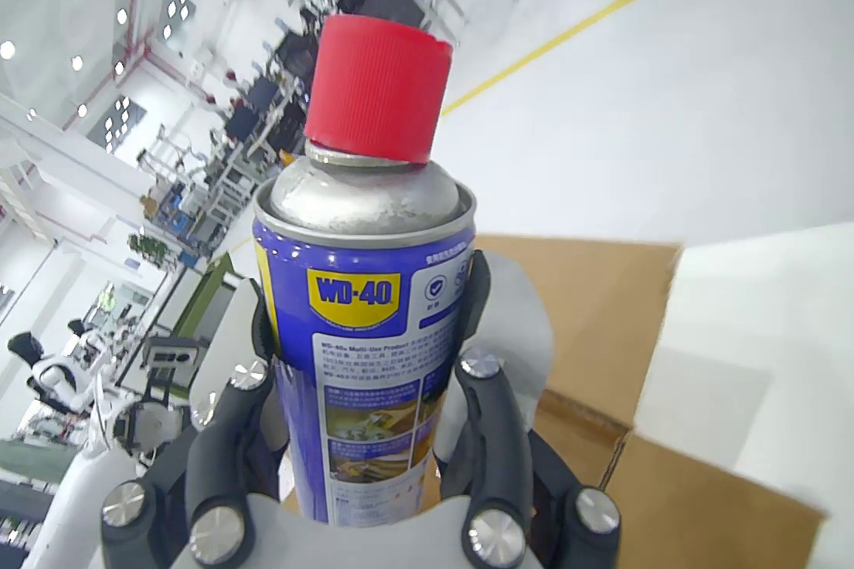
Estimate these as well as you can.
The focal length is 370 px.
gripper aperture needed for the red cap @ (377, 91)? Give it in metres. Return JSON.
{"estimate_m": 0.030}
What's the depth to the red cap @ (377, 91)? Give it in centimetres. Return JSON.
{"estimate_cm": 7.8}
